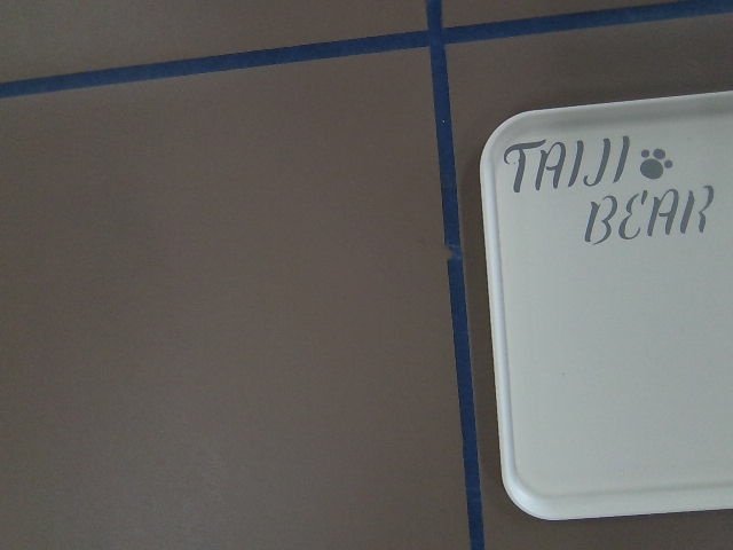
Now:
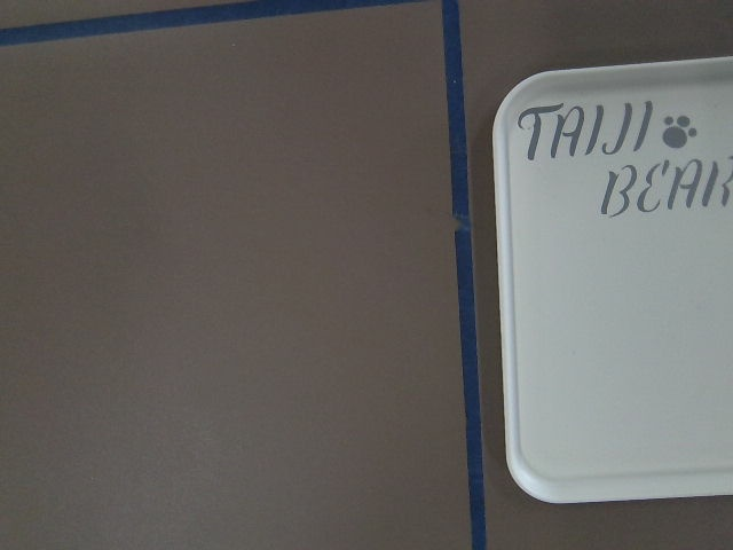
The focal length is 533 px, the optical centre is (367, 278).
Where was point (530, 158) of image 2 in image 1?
[516, 190]
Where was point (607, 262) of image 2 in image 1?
[592, 287]
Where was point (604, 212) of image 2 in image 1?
[587, 240]
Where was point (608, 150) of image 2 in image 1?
[589, 182]
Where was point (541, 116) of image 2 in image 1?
[525, 151]
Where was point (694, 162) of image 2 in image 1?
[671, 191]
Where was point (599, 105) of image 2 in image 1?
[579, 141]
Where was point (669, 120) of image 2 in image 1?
[645, 153]
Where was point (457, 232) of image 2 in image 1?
[450, 260]
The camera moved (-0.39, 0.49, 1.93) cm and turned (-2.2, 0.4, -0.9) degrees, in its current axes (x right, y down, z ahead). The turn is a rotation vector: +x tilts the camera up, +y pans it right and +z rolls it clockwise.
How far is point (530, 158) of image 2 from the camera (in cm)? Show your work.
In image 1: (516, 190)
Lens distortion: small
Corrected for the turn = (516, 190) rotated by (2.2, -0.4, 0.9) degrees = (515, 171)
Shift in x = 515 - 530 = -15 px
Pixels from centre = 515 - 367 = 148 px
Depth = (focal length · move right - pixels from centre · move ahead) / shift = (533 · (-0.39) - 148 · 1.93) / (-15) = (-207.87 - 285.64) / (-15) = -493.51 / (-15) = 32.9 cm
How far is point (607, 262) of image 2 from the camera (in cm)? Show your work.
In image 1: (592, 287)
Lens distortion: small
Corrected for the turn = (592, 287) rotated by (2.2, -0.4, 0.9) degrees = (588, 270)
Shift in x = 588 - 607 = -19 px
Pixels from centre = 588 - 367 = 221 px
Depth = (focal length · move right - pixels from centre · move ahead) / shift = (533 · (-0.39) - 221 · 1.93) / (-19) = (-207.87 - 426.53) / (-19) = -634.4 / (-19) = 33.4 cm
